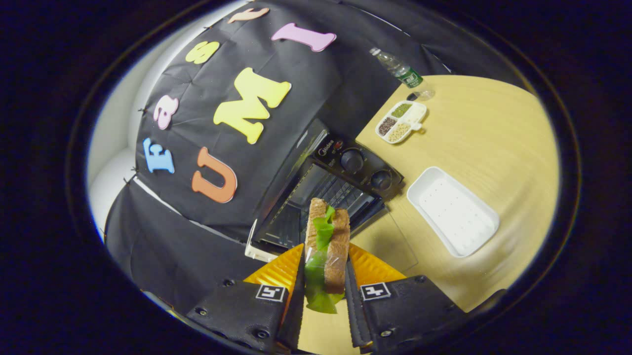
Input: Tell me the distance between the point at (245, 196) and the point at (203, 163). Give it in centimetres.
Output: approx. 32.6 centimetres
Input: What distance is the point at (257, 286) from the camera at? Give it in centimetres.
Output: approx. 6.3 centimetres
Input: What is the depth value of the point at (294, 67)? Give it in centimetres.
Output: approx. 49.4 centimetres
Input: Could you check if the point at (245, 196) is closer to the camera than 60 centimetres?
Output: nope
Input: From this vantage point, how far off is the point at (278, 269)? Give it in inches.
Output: approx. 3.6 inches
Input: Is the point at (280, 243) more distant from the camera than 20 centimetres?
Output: yep
